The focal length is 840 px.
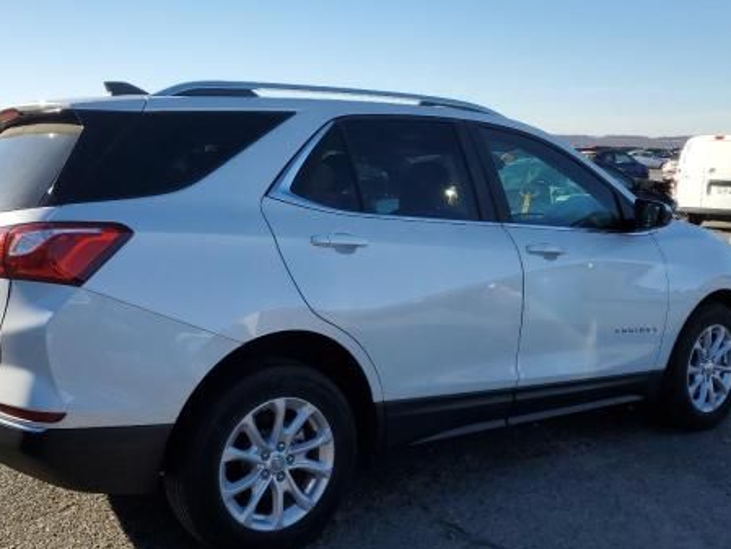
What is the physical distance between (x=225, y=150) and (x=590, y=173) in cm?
219

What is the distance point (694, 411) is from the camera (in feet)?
16.5

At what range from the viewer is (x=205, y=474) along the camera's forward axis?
3.01 metres

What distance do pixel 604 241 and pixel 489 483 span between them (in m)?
1.39

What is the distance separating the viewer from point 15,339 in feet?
9.01

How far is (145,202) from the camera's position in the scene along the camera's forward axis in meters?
2.96

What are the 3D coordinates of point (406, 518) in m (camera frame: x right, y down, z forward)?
(0.18, 1.08, 3.71)

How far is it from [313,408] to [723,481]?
232 centimetres

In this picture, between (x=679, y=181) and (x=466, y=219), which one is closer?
(x=466, y=219)

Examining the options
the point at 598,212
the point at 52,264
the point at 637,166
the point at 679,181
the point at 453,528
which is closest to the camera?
the point at 52,264

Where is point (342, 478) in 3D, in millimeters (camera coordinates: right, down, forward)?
(-94, 834, 3423)

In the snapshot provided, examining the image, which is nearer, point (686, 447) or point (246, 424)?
point (246, 424)

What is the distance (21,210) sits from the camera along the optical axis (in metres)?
2.87

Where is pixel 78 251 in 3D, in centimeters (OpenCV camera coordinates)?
(-96, -8, 277)

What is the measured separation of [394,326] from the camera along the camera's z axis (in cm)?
351

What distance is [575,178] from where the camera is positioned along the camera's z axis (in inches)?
177

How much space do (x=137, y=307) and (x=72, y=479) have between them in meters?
0.66

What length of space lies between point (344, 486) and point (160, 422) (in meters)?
0.90

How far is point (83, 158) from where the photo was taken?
2.95m

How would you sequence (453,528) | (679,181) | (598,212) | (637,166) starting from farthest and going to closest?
1. (637,166)
2. (679,181)
3. (598,212)
4. (453,528)

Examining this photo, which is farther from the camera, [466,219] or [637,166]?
[637,166]

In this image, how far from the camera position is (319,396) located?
331 cm

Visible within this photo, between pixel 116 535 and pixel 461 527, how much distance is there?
147 centimetres
